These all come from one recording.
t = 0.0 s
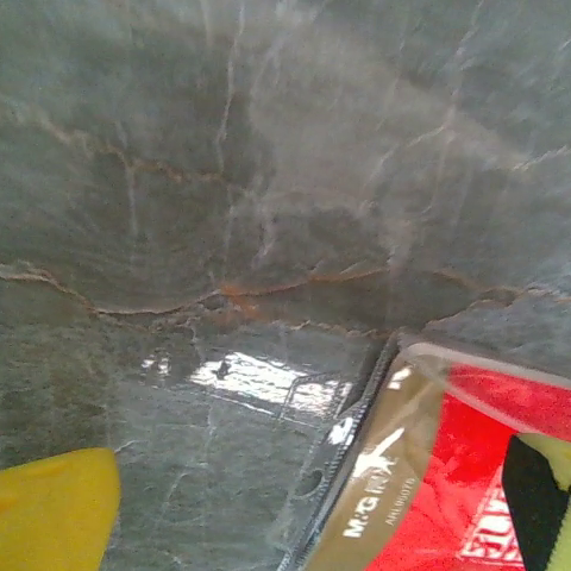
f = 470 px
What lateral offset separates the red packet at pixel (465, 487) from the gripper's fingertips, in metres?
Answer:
Centering the tool tip on the red packet at pixel (465, 487) calls for a sideways translation of 0.043 m to the right.
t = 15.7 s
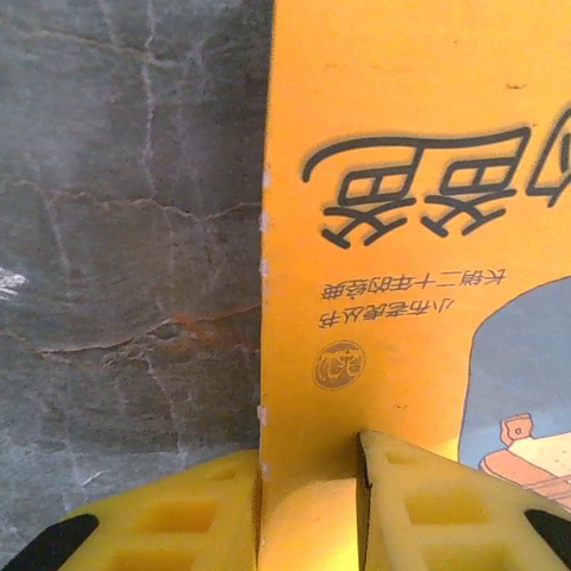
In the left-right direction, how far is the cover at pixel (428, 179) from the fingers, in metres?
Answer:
The lateral move that lines the hand up with the cover at pixel (428, 179) is 0.018 m to the right.
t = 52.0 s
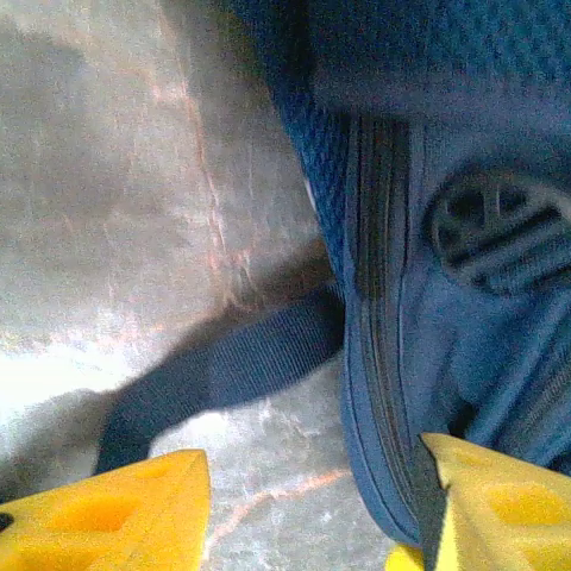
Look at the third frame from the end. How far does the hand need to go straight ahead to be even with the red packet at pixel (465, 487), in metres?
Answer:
Counting only the direction the gripper points, the red packet at pixel (465, 487) is ahead of the jaw tips by 0.021 m.
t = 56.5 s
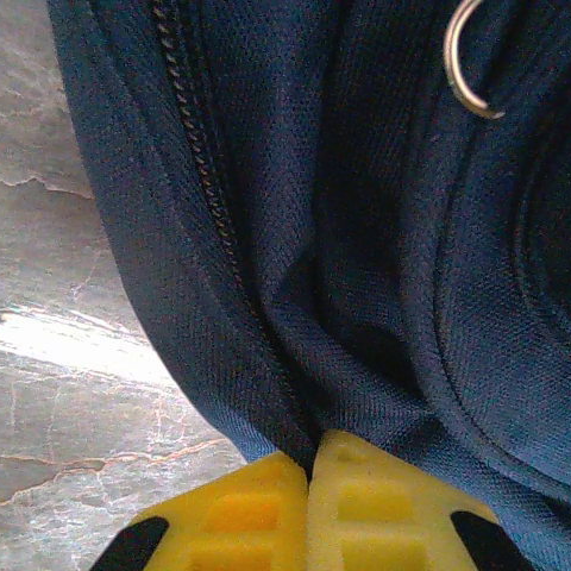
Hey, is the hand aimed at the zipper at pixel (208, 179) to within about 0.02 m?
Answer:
no
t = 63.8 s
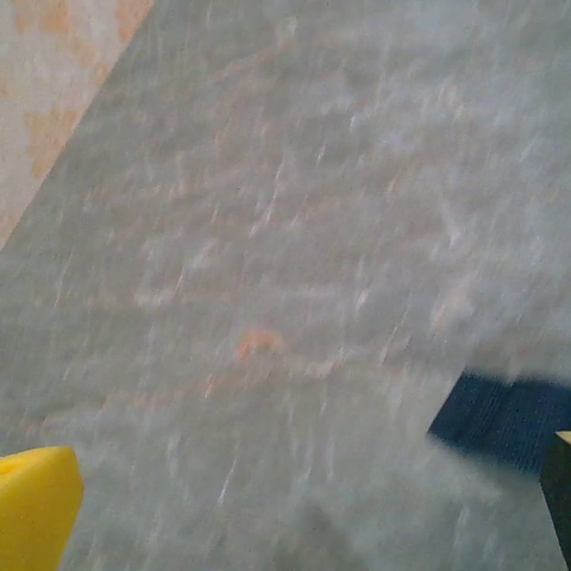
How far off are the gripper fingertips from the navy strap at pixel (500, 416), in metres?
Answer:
The distance from the fingertips to the navy strap at pixel (500, 416) is 0.081 m.
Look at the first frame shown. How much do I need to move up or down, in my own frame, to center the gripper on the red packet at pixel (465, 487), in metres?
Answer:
The TCP, moving up or down in the tool frame to center on the red packet at pixel (465, 487), needs to go 0.032 m down.
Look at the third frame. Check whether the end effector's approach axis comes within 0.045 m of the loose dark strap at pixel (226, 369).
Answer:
yes
